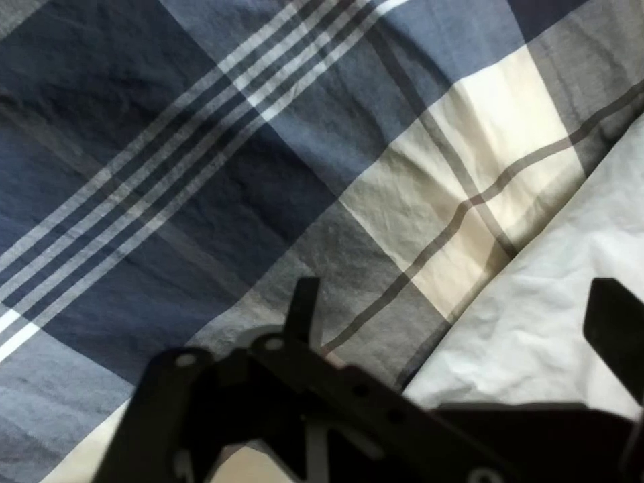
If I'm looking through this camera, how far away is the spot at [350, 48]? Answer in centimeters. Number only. 27.1
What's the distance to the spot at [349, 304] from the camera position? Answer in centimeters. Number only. 32.7
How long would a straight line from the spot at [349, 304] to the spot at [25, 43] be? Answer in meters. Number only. 0.219
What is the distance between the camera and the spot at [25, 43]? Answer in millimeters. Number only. 214
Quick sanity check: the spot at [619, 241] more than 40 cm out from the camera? No
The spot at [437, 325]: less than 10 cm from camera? No
